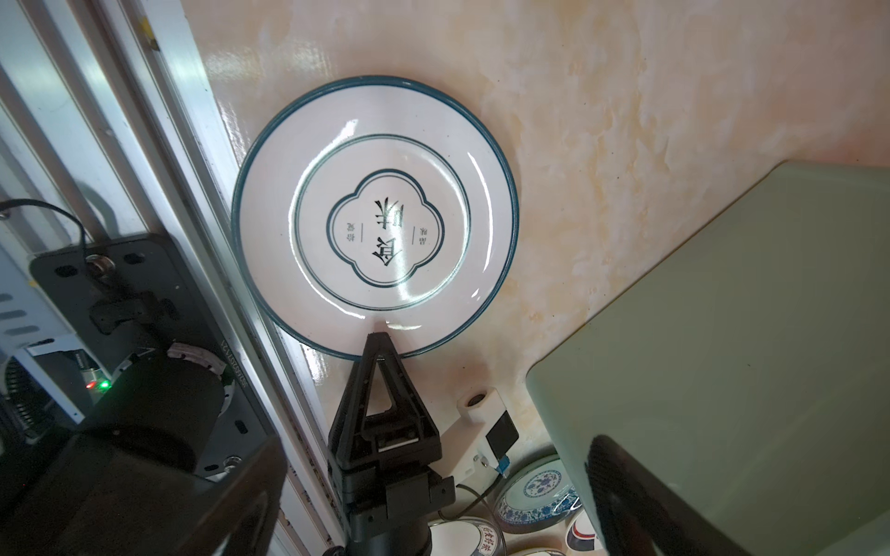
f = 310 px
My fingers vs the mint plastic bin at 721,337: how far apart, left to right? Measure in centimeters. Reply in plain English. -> The side offset from the fingertips to the mint plastic bin at 721,337 works out to 20.4 centimeters to the right.
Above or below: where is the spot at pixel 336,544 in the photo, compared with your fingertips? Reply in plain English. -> In the photo, the spot at pixel 336,544 is below the fingertips.
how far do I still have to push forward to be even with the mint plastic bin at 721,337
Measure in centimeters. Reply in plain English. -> Along the gripper's pointing direction, the mint plastic bin at 721,337 lies ahead of the fingertips by 11.4 centimeters.
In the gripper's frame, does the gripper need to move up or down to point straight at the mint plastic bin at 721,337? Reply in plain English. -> In the gripper frame, pointing straight at the mint plastic bin at 721,337 requires the gripper to move down.
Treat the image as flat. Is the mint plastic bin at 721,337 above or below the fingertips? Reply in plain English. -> The mint plastic bin at 721,337 appears above the fingertips in the image.
